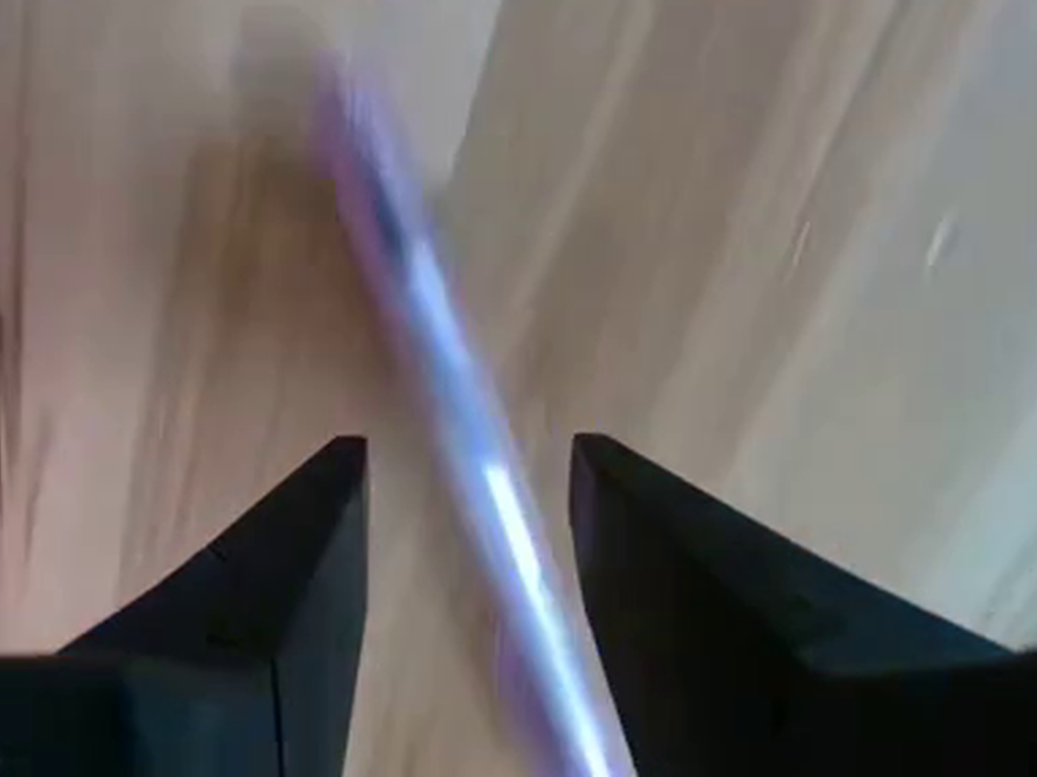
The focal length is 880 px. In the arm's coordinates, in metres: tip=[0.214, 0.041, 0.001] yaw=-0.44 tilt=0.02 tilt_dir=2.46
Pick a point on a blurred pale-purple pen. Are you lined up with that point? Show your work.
Blurred pale-purple pen: pixel (434, 385)
Spot straight below the gripper: (475, 418)
Offset right in the picture ≈ -0.006 m
Offset up in the picture ≈ 0.005 m
Picture right, in the arm's axes = (cos(yaw), sin(yaw)) = (cos(-0.44), sin(-0.44)) = (0.905, -0.426)
Picture up, in the arm's axes = (-sin(yaw), cos(yaw)) = (0.426, 0.905)
Move = offset right × picture right + offset up × picture up = -0.006 × (0.905, -0.426) + 0.005 × (0.426, 0.905) = (-0.003, 0.007) m
Target = tip + move = (0.214, 0.041) + (-0.003, 0.007) = (0.211, 0.048) m
Length of the move = √((-0.003)² + 0.007²) = 0.008 m
Lined up (within 0.02 m)? 0.008 < 0.02, so yes
